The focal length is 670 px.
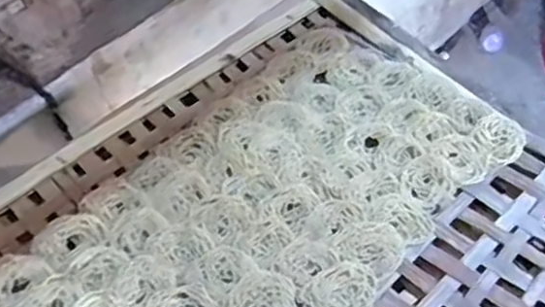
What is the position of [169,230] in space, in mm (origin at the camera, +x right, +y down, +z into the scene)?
(-115, 89, 782)

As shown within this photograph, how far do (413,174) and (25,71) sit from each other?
0.517 m

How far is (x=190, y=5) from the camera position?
104.0 centimetres

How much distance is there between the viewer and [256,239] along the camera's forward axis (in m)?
0.761

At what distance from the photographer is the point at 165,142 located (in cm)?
85.2

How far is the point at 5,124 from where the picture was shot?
89.5cm

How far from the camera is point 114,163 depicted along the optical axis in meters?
0.865

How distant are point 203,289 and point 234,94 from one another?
269mm

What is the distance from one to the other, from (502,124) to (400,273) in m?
0.234

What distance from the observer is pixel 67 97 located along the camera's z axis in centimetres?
94.7

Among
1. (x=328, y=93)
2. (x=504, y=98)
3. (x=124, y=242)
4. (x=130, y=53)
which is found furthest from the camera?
(x=504, y=98)

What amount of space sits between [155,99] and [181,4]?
197mm

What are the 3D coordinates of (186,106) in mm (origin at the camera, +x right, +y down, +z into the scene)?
(-109, -60, 913)

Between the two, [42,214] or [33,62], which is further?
[33,62]

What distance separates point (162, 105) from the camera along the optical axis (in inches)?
35.61

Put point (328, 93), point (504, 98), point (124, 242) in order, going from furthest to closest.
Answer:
point (504, 98) → point (328, 93) → point (124, 242)

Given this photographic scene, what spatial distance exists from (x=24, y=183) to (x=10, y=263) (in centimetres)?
11.8

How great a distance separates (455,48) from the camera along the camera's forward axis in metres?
1.859

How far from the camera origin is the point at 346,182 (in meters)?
0.794

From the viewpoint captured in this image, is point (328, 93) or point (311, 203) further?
point (328, 93)

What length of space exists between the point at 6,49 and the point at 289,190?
44.3 cm

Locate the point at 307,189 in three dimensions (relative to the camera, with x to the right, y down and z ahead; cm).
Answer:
(4.3, 4.3, 79.1)

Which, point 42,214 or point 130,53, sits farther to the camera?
point 130,53
